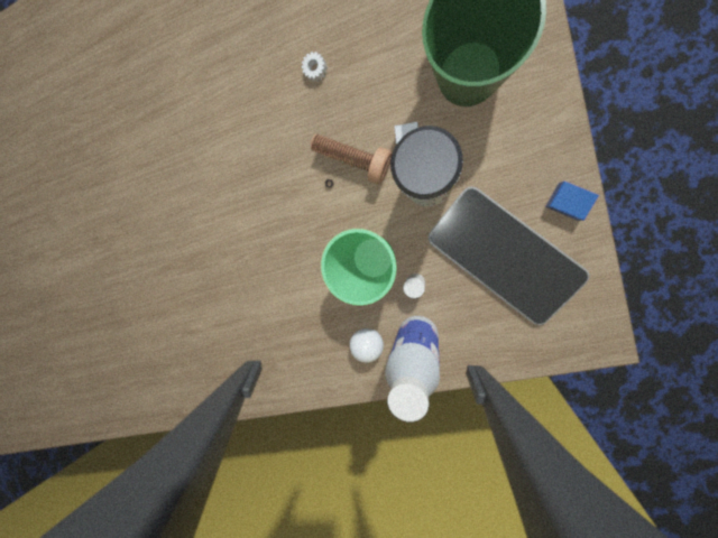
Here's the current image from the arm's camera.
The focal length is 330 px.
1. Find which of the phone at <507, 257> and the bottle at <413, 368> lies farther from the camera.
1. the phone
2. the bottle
1
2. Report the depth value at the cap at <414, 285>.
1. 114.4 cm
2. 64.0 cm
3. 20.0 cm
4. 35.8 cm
4
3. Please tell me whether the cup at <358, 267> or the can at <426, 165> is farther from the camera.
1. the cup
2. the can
1
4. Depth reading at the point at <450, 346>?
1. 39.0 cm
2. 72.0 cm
1
